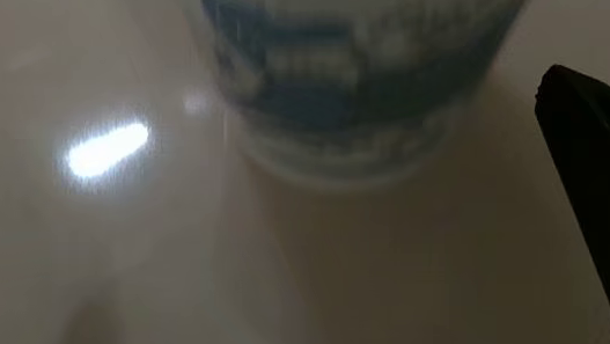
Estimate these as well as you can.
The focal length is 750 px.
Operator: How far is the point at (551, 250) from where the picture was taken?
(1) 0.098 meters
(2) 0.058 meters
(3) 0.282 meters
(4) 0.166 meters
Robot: (4) 0.166 meters
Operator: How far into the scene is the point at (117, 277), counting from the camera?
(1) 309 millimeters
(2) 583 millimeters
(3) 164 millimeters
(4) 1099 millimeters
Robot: (3) 164 millimeters
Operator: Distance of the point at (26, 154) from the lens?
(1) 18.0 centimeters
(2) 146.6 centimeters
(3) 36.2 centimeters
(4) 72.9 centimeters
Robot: (1) 18.0 centimeters
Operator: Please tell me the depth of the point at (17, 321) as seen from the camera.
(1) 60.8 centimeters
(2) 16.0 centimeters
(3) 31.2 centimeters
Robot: (2) 16.0 centimeters
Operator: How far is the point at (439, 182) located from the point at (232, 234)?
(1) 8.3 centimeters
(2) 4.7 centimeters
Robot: (2) 4.7 centimeters
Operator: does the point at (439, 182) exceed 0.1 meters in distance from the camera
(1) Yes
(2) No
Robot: (1) Yes
